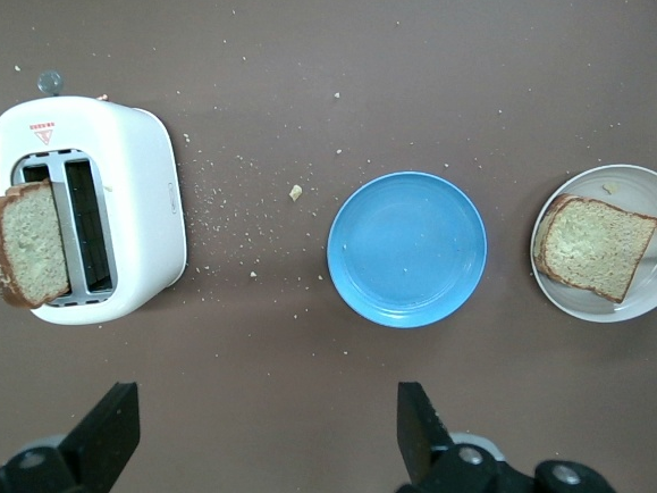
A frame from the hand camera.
Approach-axis distance from fingertips to the blue plate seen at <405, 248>, please.
A. 0.782 metres
B. 0.105 metres
C. 0.205 metres
D. 0.401 metres
Answer:
D.
Along the approach direction, how far must the gripper still advance to reach the slice seen at <23, 249>?
A. 0.096 metres
B. 0.209 metres
C. 0.044 metres
Answer:
B.
sideways move needed to align with the slice seen at <23, 249>?
A. 0.224 metres to the left
B. 0.224 metres to the right
Answer:
A.
Need the left-right offset of the blue plate wrt the fingertips.
A. 0.148 metres to the left
B. 0.148 metres to the right
Answer:
B.
